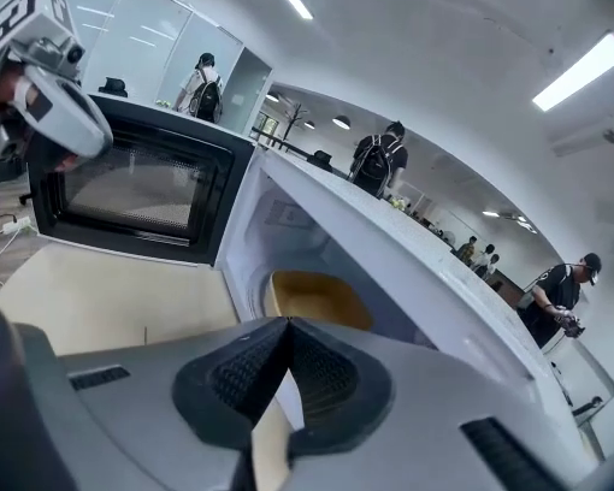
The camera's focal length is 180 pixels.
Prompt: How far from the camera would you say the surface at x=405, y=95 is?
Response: Maybe 216.3 cm.

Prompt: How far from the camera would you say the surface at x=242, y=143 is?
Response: Maybe 21.4 cm.

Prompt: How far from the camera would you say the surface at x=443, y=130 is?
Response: Maybe 208.8 cm.

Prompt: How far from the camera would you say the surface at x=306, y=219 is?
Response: Maybe 40.8 cm.

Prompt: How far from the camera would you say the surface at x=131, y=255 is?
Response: Maybe 24.0 cm.

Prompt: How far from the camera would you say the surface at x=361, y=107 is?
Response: Maybe 250.9 cm.

